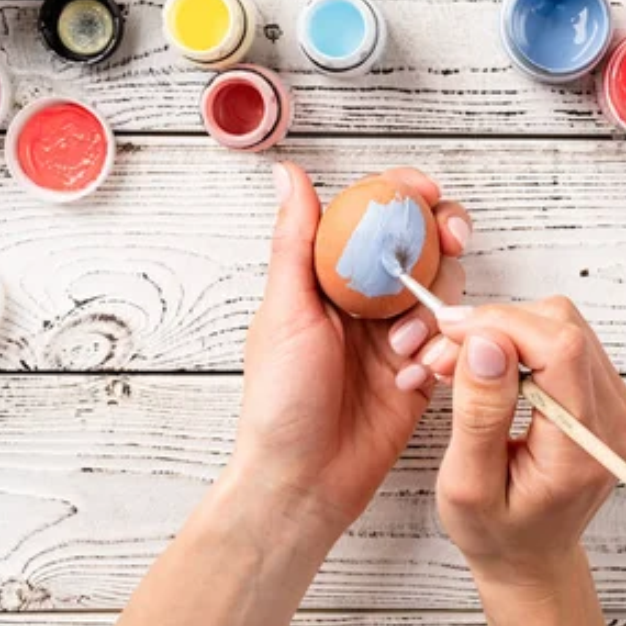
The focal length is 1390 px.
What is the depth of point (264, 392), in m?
0.497
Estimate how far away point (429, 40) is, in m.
0.539
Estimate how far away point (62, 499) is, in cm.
54.2
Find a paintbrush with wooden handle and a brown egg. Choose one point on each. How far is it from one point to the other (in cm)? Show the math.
Paintbrush with wooden handle: at (616, 466), depth ≈ 39.7 cm
Brown egg: at (372, 242), depth ≈ 46.8 cm
Offset in the image plane ≈ 9.6 cm
Depth offset = 46.8 − 39.7 = 7.1 cm
Distance = √(offset in the image plane² + depth offset²) = √(9.6² + 7.1²) = 11.9 cm
